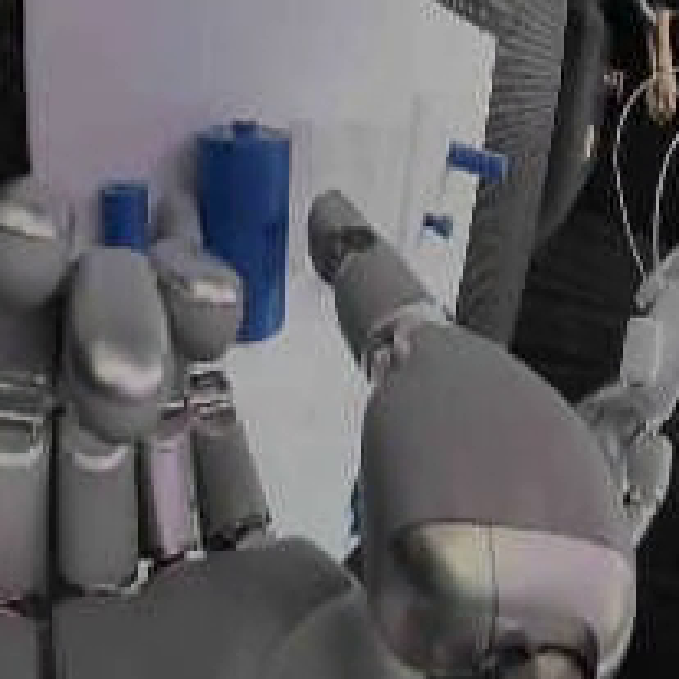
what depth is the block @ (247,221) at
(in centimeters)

13.2

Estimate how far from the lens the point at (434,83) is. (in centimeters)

27.2

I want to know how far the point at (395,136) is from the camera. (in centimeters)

24.7

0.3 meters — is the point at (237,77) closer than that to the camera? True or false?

true

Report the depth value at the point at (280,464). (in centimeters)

25.4

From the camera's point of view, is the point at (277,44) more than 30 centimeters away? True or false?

false

